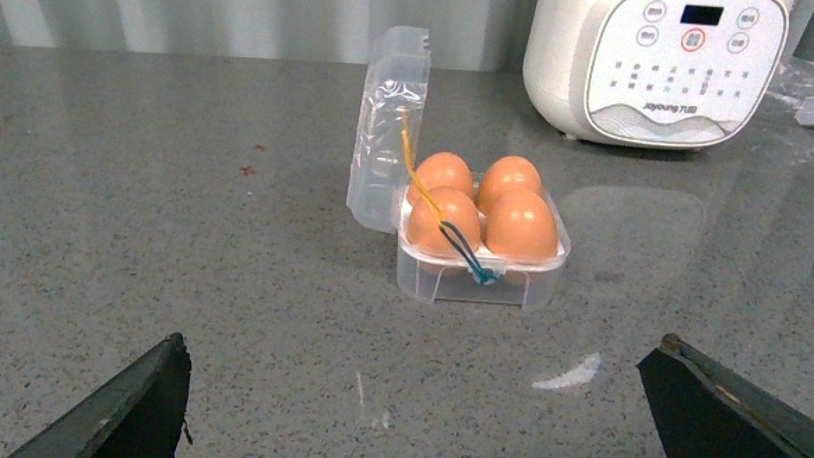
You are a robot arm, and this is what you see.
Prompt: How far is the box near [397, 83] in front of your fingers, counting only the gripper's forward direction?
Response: 19.3 centimeters

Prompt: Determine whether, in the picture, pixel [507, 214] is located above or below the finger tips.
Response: above

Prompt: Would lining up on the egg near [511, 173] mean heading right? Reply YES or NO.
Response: YES

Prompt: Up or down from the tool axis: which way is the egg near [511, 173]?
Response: down

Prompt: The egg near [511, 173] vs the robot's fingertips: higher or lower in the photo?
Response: higher

